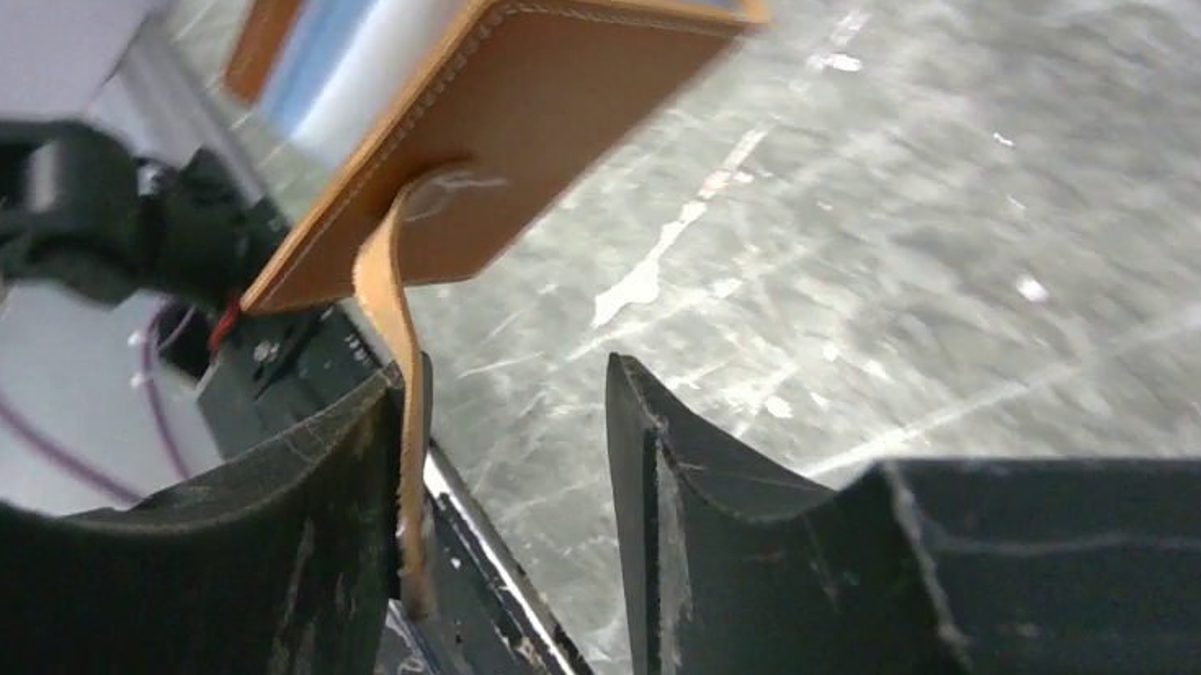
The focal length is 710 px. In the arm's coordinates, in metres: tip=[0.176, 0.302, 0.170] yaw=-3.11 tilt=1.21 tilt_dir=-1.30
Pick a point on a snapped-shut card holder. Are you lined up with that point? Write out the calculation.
Snapped-shut card holder: pixel (569, 48)
Where the gripper would land, going straight down: (518, 370)
Offset right in the picture ≈ 0.033 m
Offset up in the picture ≈ 0.046 m
Picture right, in the arm's axes = (cos(yaw), sin(yaw)) = (cos(-3.11), sin(-3.11)) = (-1.000, -0.032)
Picture up, in the arm's axes = (-sin(yaw), cos(yaw)) = (0.032, -1.000)
Move = offset right × picture right + offset up × picture up = 0.033 × (-1.000, -0.032) + 0.046 × (0.032, -1.000) = (-0.032, -0.047) m
New position = tip + move = (0.176, 0.302) + (-0.032, -0.047) = (0.144, 0.255) m
Length of the move = √((-0.032)² + (-0.047)²) = 0.057 m
Lined up (within 0.02 m)? 0.057 ≥ 0.02, so no
